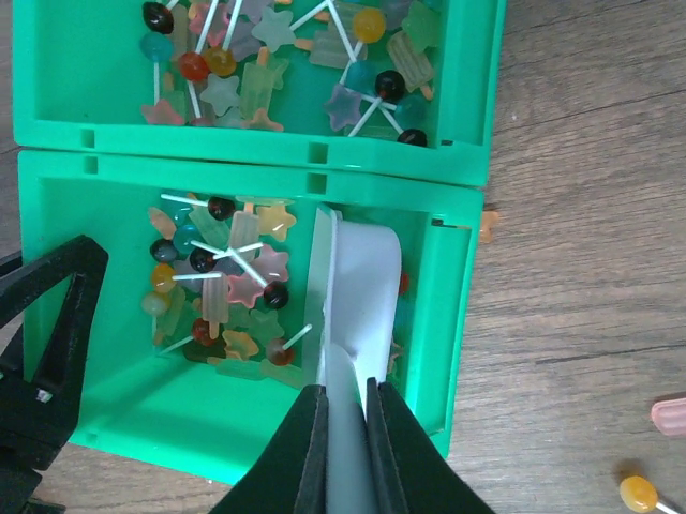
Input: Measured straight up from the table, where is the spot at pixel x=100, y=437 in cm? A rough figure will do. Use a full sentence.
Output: Relative to the table, the height of the spot at pixel x=100, y=437 is 7 centimeters.
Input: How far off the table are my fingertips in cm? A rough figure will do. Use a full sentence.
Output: To bring its tips level with the table, the hand must descend 12 centimeters.
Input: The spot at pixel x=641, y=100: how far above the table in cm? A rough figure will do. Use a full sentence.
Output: The spot at pixel x=641, y=100 is 0 centimeters above the table.
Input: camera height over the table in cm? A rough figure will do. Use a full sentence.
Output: The camera is 21 centimeters above the table.
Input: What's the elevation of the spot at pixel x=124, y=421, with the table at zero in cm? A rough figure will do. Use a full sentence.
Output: The spot at pixel x=124, y=421 is 6 centimeters above the table.
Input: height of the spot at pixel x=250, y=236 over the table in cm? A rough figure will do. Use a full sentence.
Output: Relative to the table, the height of the spot at pixel x=250, y=236 is 0 centimeters.
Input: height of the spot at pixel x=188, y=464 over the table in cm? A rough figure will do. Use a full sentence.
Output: The spot at pixel x=188, y=464 is 7 centimeters above the table.
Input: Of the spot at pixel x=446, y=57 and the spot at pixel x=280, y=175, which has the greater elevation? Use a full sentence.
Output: The one that's higher is the spot at pixel x=280, y=175.
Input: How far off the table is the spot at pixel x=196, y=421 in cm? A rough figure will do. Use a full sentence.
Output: Measured up from the table, the spot at pixel x=196, y=421 is at 5 centimeters.
